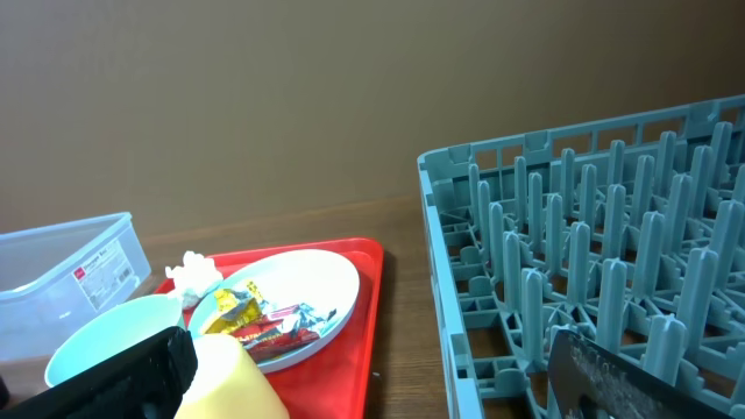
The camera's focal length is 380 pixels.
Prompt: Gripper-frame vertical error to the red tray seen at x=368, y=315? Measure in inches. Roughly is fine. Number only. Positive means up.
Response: -7

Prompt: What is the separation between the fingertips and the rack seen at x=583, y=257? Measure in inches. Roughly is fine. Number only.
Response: 10

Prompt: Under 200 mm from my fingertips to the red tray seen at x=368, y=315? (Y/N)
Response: N.

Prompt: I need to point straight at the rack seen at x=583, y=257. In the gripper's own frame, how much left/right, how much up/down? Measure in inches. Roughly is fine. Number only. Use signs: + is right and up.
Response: [7, -3]

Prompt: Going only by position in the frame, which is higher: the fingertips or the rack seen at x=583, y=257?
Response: The rack seen at x=583, y=257.

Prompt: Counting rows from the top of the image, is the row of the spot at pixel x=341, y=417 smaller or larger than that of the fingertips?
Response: Larger.

